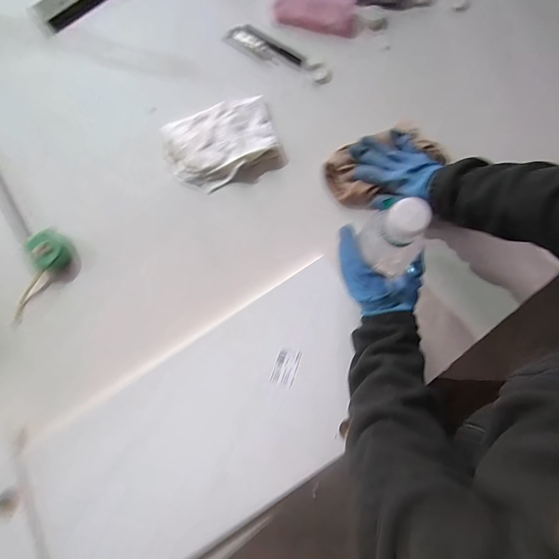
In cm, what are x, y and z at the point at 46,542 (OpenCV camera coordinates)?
(-35.9, 40.6, 55.5)

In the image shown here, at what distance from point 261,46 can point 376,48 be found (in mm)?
227

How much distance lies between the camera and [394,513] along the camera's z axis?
0.26 meters

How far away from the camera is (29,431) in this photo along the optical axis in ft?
1.91

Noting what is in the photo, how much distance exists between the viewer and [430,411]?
0.38 meters

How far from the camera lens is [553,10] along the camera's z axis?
63.9cm

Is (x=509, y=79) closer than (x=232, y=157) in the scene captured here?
No

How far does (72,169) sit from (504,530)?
77.7 cm

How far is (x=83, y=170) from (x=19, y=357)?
35.2cm

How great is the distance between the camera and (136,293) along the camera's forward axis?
67.2cm

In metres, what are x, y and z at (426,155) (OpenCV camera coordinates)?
(0.257, -0.217, 0.572)

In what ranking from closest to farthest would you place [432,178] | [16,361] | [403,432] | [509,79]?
[403,432]
[432,178]
[16,361]
[509,79]

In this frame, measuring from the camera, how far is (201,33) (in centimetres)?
65.7

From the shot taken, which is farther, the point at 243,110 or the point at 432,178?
the point at 243,110

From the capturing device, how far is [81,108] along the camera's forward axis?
665 mm

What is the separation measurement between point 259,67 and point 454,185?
0.44 metres

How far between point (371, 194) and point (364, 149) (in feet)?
0.27

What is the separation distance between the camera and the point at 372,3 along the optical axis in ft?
2.11

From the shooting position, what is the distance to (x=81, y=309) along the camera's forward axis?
2.107 feet

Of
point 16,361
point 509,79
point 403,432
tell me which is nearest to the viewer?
point 403,432

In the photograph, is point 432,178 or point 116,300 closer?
point 432,178

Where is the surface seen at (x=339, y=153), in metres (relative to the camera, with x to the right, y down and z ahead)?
(0.109, -0.226, 0.593)

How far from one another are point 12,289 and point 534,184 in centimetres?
82.0
